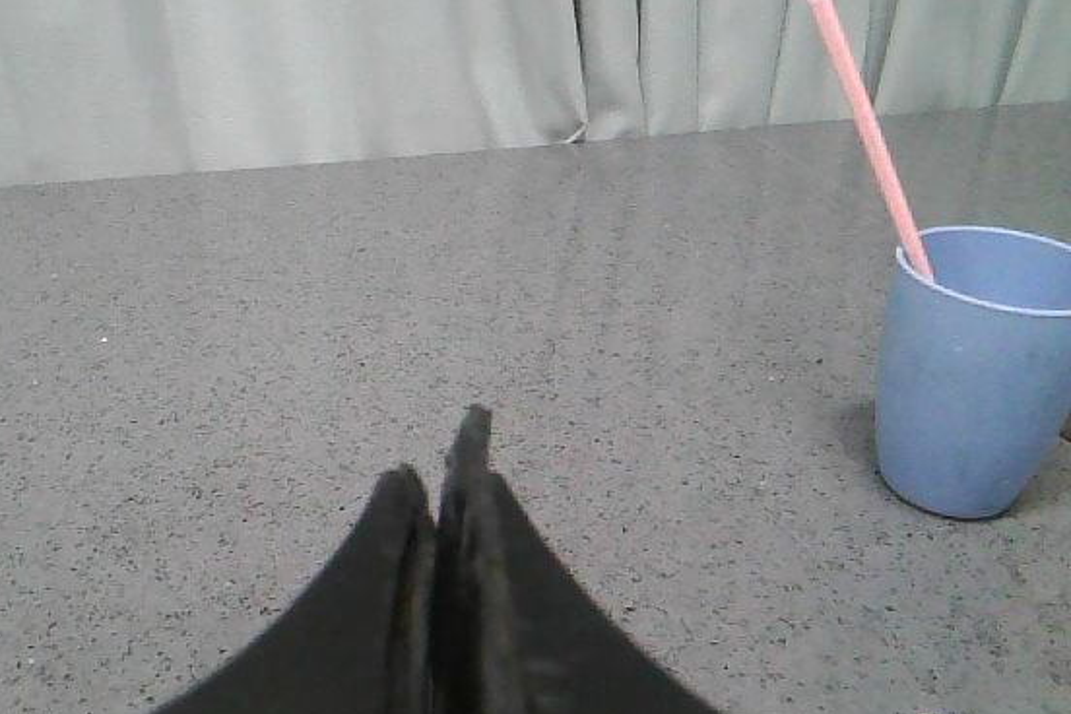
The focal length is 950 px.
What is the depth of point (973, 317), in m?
0.348
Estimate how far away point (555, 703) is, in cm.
6.6
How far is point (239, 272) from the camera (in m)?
0.626
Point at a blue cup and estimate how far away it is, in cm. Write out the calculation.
Position in the image: (974, 375)
Opposite edges: (973, 227), (973, 517)
Size in the image = 517 - 227 = 290 px
True size: about 12.0 cm
Depth = focal length * true size / size in the image = 950 * 12.0 / 290 = 39.3 cm
